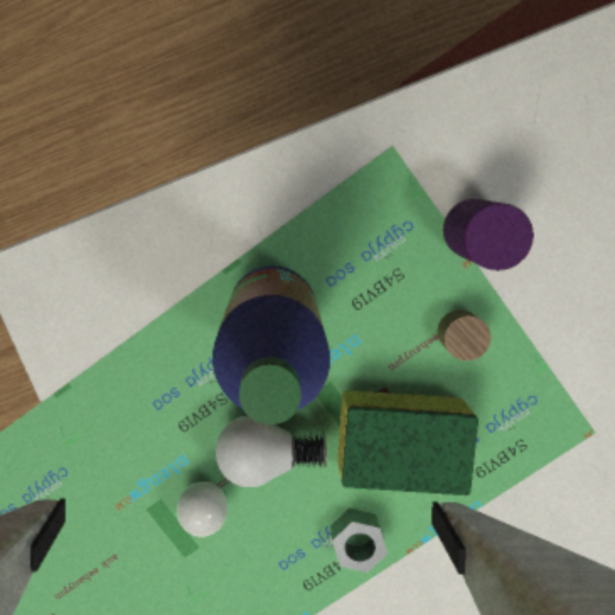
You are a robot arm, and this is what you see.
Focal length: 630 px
nearest pick (the surface at [238, 322], the ball @ [203, 509]) ... the surface at [238, 322]
extra depth of the nut @ [358, 553] over the cylinder @ [489, 233] ... 10.1 cm
the sponge @ [406, 443] depth from viewpoint ... 47.7 cm
estimated depth of the bottle @ [270, 346] ... 33.1 cm
range to the bulb @ [263, 452] ... 46.5 cm
farther from lens, the surface at [494, 248] or the surface at [499, 351] ... the surface at [499, 351]
the surface at [435, 226] z distance from camera ... 48.3 cm
spatial distance the nut @ [358, 553] to the cylinder @ [489, 233] ... 27.7 cm
